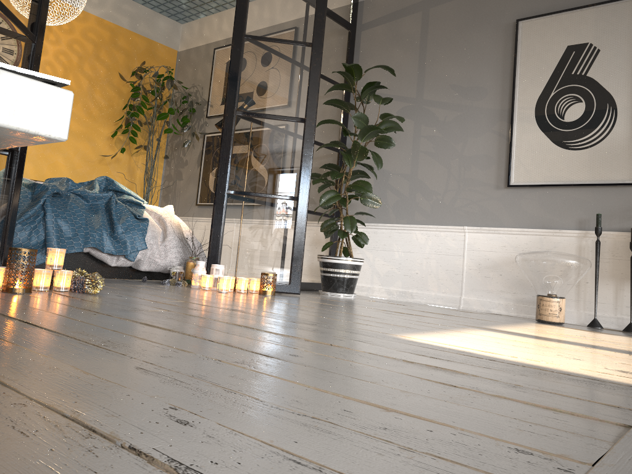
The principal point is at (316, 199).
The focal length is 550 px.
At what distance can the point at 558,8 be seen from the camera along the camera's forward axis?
383cm

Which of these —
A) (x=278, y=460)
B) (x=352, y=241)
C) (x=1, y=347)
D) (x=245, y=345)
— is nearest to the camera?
(x=278, y=460)

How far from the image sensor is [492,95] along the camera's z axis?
4.04 meters

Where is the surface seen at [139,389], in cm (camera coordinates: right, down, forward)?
(-31, 33, 96)

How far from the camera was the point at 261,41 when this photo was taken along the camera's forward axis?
3.85 meters

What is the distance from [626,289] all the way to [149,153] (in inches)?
180

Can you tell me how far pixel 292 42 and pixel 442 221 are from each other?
5.67 feet

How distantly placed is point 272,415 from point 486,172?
342cm

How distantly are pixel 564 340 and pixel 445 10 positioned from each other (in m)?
2.92

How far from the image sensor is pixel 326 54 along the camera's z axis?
4.64m

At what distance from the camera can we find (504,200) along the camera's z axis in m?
3.88

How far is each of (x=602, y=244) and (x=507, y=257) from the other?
1.99 feet

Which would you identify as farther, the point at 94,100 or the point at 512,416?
the point at 94,100

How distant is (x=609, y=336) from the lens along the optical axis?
2.80 m

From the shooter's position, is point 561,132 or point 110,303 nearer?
point 110,303

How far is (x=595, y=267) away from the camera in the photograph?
333cm

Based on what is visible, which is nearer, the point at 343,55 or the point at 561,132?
the point at 561,132

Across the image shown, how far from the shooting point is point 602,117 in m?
3.53

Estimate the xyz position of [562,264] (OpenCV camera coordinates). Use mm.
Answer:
(1427, 375, 3161)

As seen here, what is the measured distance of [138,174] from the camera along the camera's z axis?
6243mm

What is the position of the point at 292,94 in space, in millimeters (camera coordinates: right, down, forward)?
(-163, -737, 3836)

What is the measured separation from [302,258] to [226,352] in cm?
234

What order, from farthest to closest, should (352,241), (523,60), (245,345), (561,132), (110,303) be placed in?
1. (352,241)
2. (523,60)
3. (561,132)
4. (110,303)
5. (245,345)
